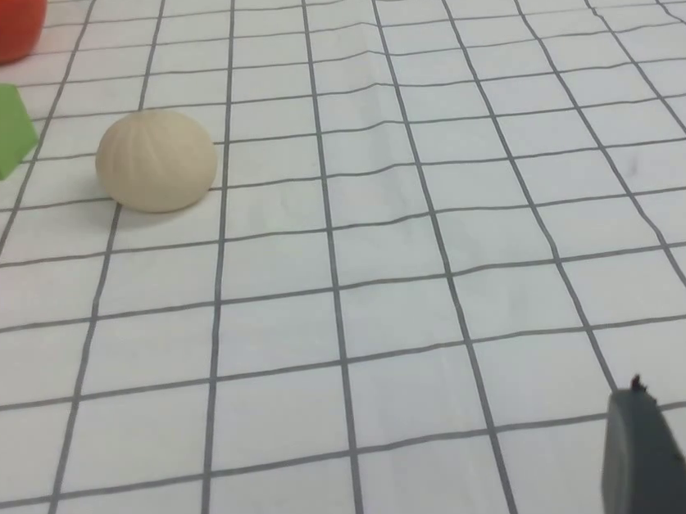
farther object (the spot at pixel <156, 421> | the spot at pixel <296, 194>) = the spot at pixel <296, 194>
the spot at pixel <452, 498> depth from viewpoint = 234 millimeters
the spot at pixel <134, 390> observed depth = 283 millimeters
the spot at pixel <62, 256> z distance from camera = 343 millimeters
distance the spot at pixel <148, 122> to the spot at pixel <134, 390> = 127 millimeters
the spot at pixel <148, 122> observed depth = 346 millimeters
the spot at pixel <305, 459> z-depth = 251 millimeters
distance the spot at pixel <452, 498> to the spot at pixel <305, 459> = 51 millimeters
